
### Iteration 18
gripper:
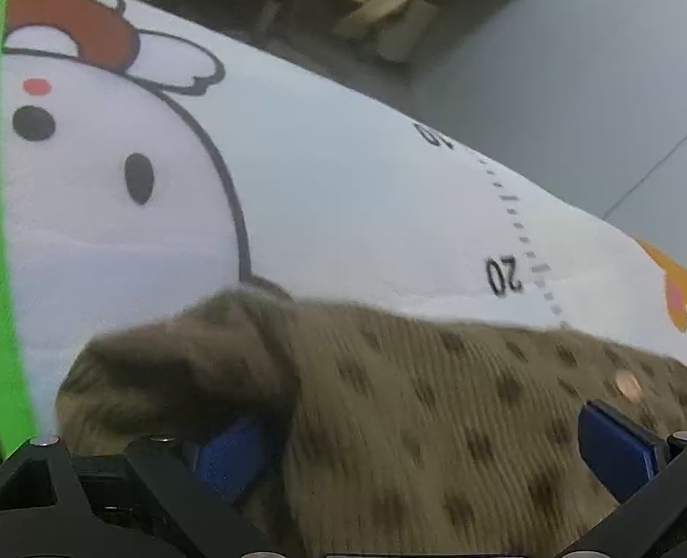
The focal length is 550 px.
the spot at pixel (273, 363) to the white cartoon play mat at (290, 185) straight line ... 13 cm
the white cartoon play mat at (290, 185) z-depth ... 25 cm

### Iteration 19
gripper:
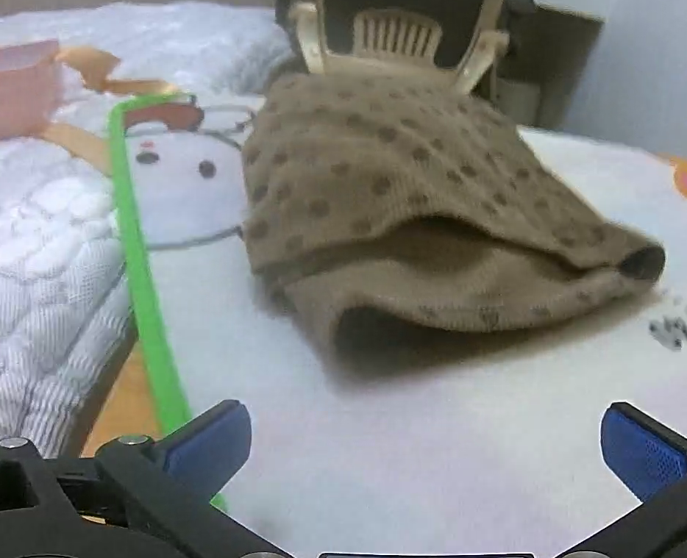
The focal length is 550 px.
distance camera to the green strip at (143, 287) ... 27 cm
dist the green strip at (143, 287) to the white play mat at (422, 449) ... 16 cm
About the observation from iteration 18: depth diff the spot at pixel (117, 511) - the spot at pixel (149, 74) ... -15 cm
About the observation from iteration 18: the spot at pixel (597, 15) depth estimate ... 113 cm
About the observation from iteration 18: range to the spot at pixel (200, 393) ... 13 cm
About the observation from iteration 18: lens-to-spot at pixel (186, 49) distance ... 26 cm
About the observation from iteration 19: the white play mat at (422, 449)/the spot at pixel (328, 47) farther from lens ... the spot at pixel (328, 47)
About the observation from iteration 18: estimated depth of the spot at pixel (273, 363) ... 14 cm
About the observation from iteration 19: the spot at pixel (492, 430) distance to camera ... 21 cm
